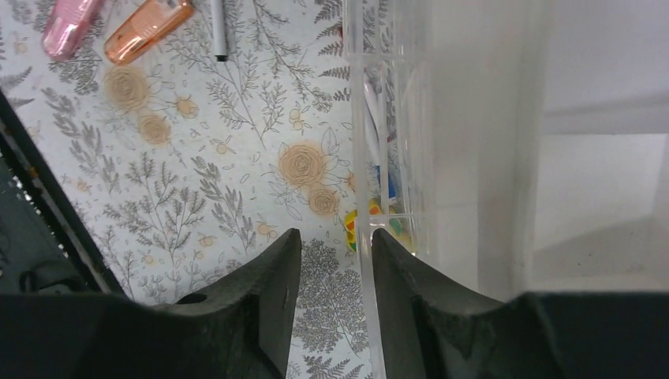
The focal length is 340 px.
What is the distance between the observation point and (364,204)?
0.337m

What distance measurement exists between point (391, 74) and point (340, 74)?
0.045 m

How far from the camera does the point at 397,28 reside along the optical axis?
0.947 feet

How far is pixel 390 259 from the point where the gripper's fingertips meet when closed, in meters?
0.044

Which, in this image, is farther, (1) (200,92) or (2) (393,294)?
(1) (200,92)

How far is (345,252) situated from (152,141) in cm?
21.6

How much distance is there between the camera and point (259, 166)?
32.7 centimetres

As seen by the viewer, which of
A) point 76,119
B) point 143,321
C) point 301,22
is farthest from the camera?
point 76,119

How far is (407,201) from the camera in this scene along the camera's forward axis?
0.334 m

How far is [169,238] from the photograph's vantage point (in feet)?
1.153

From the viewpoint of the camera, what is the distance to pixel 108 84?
30.4 cm

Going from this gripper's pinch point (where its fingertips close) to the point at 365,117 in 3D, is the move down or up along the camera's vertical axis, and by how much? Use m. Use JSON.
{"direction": "up", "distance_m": 0.088}

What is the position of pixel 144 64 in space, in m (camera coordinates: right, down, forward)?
(-0.171, -0.114, 0.299)

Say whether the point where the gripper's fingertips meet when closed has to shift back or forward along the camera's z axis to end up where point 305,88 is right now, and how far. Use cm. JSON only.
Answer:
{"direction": "forward", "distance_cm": 15.5}

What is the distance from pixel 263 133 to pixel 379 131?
10.7cm

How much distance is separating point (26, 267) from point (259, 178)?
0.274 m

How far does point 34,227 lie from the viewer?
1.136 ft

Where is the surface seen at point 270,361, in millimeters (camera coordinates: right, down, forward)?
(-19, 47, 94)

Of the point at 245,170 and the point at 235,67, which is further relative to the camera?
the point at 245,170

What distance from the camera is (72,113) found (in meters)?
0.312

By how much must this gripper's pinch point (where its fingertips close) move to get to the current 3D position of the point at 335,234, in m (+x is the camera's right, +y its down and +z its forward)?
(-0.001, 0.024, 0.199)

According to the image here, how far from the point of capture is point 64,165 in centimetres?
32.8

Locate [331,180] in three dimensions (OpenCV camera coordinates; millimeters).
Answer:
(-6, -13, 331)

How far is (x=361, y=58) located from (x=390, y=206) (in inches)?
5.52

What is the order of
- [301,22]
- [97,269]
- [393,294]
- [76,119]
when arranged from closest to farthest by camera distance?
1. [393,294]
2. [301,22]
3. [76,119]
4. [97,269]

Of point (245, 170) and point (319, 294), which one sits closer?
point (245, 170)
